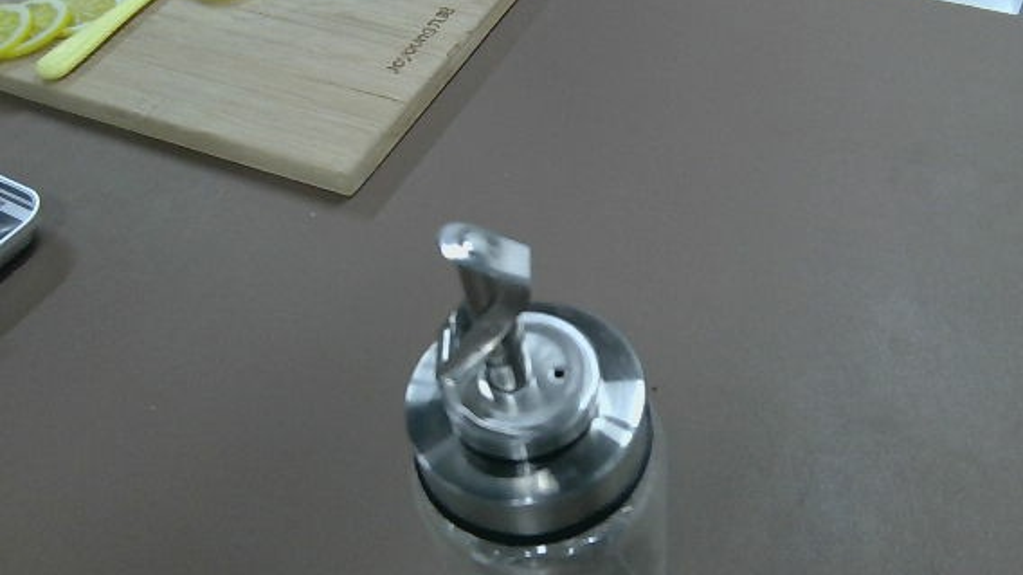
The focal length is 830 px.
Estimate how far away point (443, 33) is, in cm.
51.1
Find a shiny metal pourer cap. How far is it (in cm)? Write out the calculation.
Location: (530, 431)
Endpoints: (416, 368), (647, 416)
Apparent span = √((647 - 416)² + (416 - 368)²) = 236 px
True span ≈ 5.0 cm
Depth = focal length · true span / apparent span = 830 · 5.0 / 236 = 17.6 cm
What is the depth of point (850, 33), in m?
0.517
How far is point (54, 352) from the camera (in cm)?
39.5
